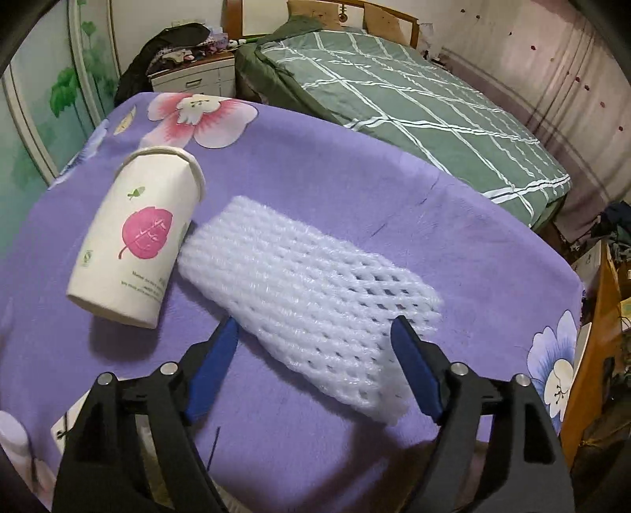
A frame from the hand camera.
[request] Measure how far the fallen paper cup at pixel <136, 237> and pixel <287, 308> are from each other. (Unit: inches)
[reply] 3.1 inches or so.
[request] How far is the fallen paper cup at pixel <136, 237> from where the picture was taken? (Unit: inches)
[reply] Roughly 3.3 inches from the viewpoint.
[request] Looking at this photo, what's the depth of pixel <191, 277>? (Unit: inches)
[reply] 4.7 inches or so.
